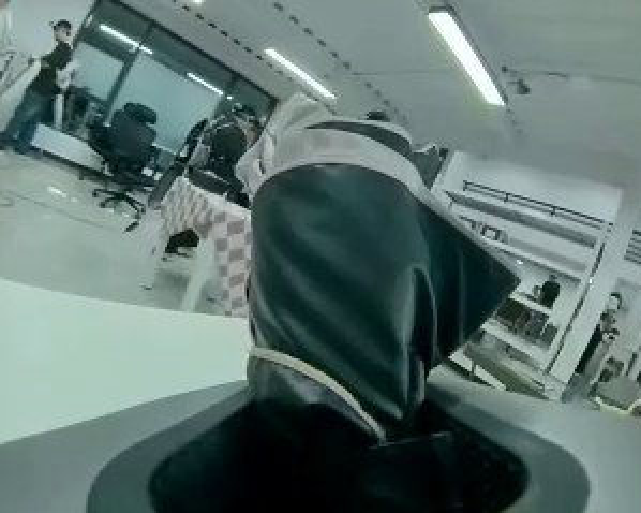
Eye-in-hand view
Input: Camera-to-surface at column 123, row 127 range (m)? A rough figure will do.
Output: 3.3
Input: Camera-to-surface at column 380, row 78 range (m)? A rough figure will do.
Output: 3.9
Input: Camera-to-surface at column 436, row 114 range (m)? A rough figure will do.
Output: 4.2
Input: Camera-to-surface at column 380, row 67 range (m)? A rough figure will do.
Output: 3.6
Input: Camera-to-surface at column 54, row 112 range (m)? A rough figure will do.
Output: 3.2
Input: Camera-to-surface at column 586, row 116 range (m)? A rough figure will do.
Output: 2.4
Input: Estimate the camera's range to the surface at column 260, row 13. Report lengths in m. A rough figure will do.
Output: 3.1
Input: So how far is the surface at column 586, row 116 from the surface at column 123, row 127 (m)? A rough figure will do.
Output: 5.1
